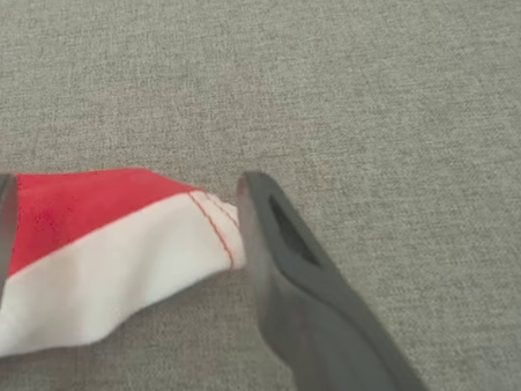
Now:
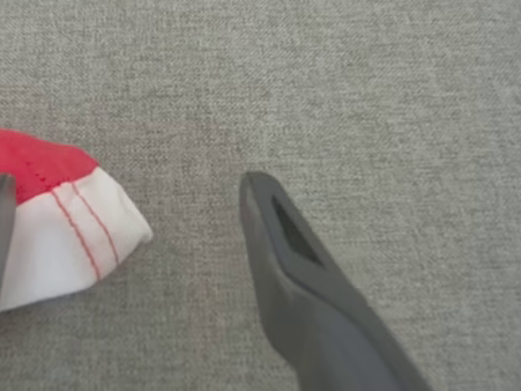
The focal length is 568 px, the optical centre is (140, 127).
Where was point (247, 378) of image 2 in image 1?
hidden
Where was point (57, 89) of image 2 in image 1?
[184, 157]
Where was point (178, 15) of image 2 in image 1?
[277, 95]
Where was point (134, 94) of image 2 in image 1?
[248, 156]
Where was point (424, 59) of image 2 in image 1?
[497, 111]
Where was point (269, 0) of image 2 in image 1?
[353, 77]
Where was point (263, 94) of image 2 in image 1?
[359, 149]
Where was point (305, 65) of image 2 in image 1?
[392, 124]
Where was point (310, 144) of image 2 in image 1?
[406, 185]
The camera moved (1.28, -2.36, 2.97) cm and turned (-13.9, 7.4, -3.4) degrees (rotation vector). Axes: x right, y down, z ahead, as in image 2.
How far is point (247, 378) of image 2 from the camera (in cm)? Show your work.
Match in image 1: hidden, so can't triangulate
Depth by eye ≈ 11.7 cm
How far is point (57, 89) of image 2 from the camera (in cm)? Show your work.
Match in image 1: (184, 157)
Lens distortion: small
With the camera's turn undone = (184, 157) rotated by (13.9, -7.4, 3.4) degrees = (113, 18)
Parallax in y = 18 − 89 = -71 px
Pixels from centre = 18 − 127 = -109 px
Depth = (focal length × move down − pixels from centre × move ahead) / parallax = (568 × (-2.36) − (-109) × 2.97) / (-71) = (-1340.48 − (-323.73)) / (-71) = -1016.75 / (-71) = 14.3 cm
